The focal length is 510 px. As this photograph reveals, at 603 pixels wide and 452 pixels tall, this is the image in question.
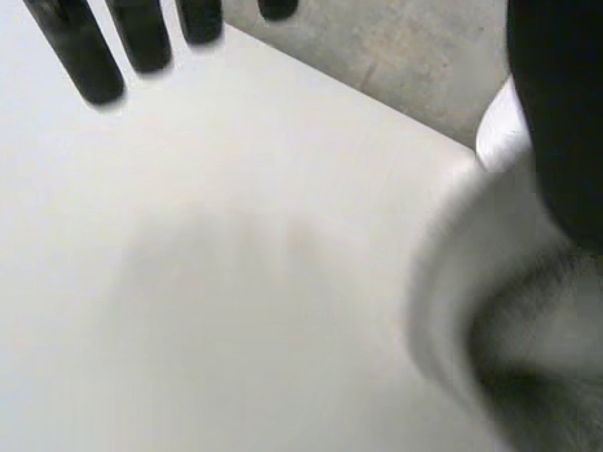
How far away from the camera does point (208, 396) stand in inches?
11.69

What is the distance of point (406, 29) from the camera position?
0.530 m

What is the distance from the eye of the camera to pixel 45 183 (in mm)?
329

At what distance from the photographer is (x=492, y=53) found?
1.769ft

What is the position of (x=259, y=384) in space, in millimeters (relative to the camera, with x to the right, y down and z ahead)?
(-26, 96, 313)

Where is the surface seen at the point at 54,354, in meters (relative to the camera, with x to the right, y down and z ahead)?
(-0.133, 0.069, 0.273)

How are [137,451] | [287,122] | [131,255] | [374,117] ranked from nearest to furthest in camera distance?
[137,451] < [131,255] < [287,122] < [374,117]

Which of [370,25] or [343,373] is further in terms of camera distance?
[370,25]

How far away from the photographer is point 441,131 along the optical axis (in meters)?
0.588

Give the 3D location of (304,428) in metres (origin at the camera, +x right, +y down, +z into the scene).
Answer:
(0.002, 0.121, 0.311)

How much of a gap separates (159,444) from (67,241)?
0.439 ft

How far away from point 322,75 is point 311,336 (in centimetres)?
30.3

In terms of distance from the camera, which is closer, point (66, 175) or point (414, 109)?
point (66, 175)

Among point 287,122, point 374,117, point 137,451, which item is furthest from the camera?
point 374,117

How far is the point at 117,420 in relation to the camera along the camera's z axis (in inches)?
10.56

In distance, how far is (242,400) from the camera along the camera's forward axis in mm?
304

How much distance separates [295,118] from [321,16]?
0.147 metres

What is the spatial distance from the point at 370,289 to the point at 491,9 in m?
0.332

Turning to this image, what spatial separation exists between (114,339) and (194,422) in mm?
65

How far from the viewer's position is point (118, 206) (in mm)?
341

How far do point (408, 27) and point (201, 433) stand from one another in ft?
1.444

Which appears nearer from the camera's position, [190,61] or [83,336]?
[83,336]

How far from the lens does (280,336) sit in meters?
0.337
